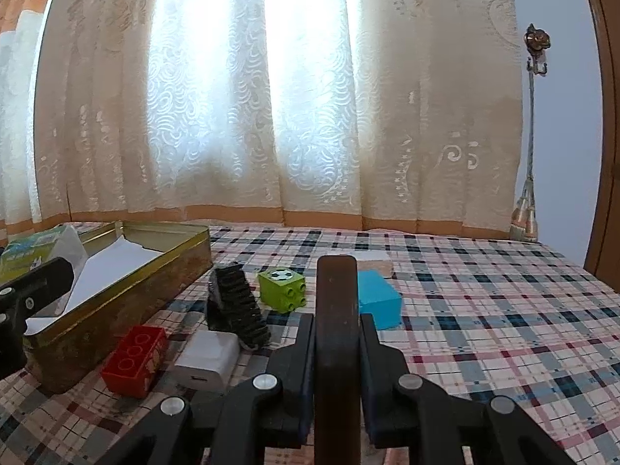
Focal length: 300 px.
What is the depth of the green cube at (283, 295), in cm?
31.3
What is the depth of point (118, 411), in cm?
14.5
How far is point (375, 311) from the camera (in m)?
0.263
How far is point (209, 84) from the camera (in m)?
0.506
